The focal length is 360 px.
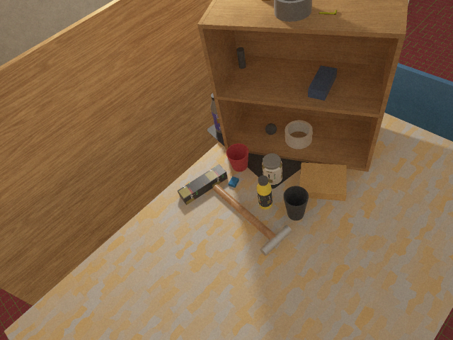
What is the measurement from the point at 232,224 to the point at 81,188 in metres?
0.648

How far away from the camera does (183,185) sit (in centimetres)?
127.3

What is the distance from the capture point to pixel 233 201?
1172 mm

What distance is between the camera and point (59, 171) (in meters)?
1.297

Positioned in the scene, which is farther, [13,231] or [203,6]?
[203,6]

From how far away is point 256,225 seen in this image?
1.111m

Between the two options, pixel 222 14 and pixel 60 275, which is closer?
pixel 222 14

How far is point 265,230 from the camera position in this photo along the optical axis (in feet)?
3.583

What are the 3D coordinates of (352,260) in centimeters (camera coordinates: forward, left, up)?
(102.4, -35.7, -25.6)

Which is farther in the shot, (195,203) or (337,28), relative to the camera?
(195,203)

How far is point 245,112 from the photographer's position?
143.2 cm

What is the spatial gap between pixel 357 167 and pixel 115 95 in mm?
887

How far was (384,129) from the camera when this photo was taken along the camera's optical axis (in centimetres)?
129.5

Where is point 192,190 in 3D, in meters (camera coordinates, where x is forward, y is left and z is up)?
(1.208, 0.115, -0.068)

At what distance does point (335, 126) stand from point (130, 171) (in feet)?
2.837

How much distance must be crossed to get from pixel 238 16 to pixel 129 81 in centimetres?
55.1

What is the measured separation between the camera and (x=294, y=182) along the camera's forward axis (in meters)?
1.214

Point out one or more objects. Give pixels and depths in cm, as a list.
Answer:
- hammer (255, 222): 111.4 cm
- cylinder (241, 57): 117.3 cm
